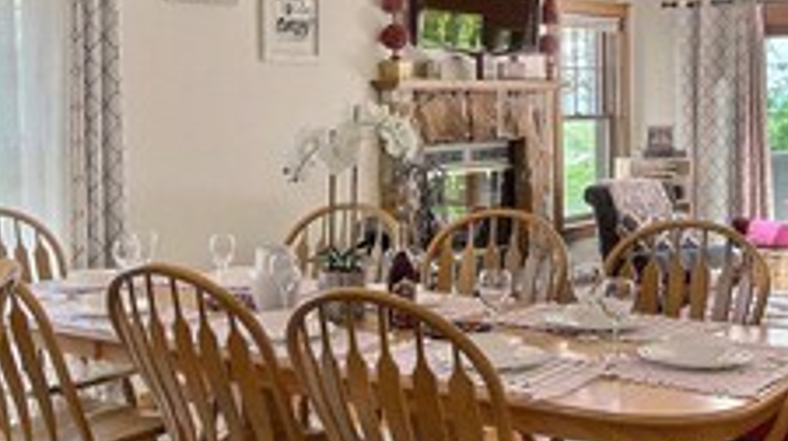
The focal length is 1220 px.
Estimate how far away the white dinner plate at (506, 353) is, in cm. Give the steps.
Edges: (471, 336), (551, 358)
Actual span ≈ 19.1 cm
Span in the image = √((551 - 471)² + (358 - 336)²) = 83 px
Depth = focal length × actual span / span in the image = 1220 × 19.1 / 83 = 280.7 cm
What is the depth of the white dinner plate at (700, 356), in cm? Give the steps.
Edges: (637, 354), (748, 354)
Actual span ≈ 24.8 cm
Span in the image = 748 - 637 = 111 px
Depth = focal length × actual span / span in the image = 1220 × 24.8 / 111 = 272.6 cm
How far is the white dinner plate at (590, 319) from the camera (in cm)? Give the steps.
Edges: (548, 316), (634, 325)
Actual span ≈ 22.0 cm
Span in the image = √((634 - 548)² + (325 - 316)²) = 86 px
Depth = focal length × actual span / span in the image = 1220 × 22.0 / 86 = 312.1 cm
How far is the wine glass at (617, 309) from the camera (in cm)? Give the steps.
Edges: (609, 276), (616, 334)
Actual span ≈ 15.1 cm
Span in the image = √((616 - 609)² + (334 - 276)²) = 58 px
Depth = focal length × actual span / span in the image = 1220 × 15.1 / 58 = 317.6 cm
